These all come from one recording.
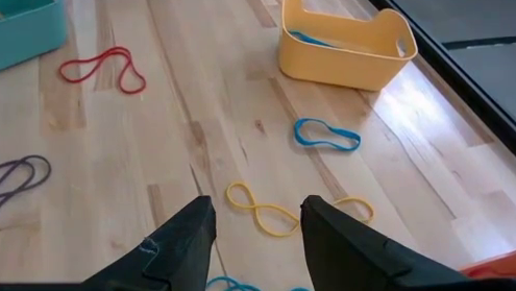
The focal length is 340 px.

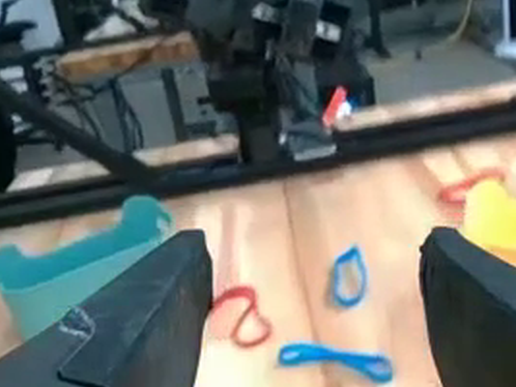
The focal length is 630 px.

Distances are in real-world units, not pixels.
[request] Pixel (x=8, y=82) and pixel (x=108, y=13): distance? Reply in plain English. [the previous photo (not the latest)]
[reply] Looks like 160 mm.
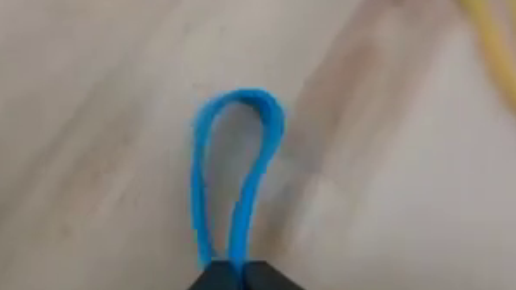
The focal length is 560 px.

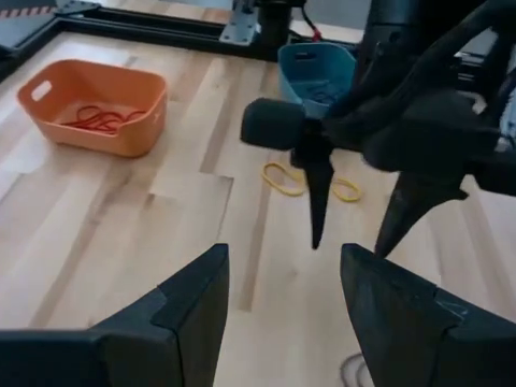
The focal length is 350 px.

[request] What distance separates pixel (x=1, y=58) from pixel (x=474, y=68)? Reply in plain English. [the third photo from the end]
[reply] Somewhere around 3228 mm.
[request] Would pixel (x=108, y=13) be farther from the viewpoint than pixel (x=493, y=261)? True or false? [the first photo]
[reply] True.
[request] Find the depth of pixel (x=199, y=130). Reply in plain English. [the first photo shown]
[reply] Its depth is about 346 mm.
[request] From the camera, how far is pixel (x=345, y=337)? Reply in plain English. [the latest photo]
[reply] 294 mm or so.
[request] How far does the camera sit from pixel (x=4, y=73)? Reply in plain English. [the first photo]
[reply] It's roughly 344 mm from the lens.
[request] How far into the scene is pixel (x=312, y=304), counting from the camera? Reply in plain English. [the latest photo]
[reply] Close to 311 mm.
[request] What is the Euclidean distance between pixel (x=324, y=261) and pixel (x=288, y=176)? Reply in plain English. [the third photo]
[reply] ~20 mm
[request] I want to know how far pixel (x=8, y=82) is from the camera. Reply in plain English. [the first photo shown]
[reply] Depth: 337 mm.
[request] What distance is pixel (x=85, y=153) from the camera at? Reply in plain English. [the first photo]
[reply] Estimated at 305 mm.
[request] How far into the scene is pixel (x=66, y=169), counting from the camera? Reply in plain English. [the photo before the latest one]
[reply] Somewhere near 115 mm.
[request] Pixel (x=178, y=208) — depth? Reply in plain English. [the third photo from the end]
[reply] Roughly 652 mm from the viewpoint.
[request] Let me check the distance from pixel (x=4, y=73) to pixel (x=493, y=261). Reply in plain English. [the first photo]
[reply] About 490 mm, straight-line.
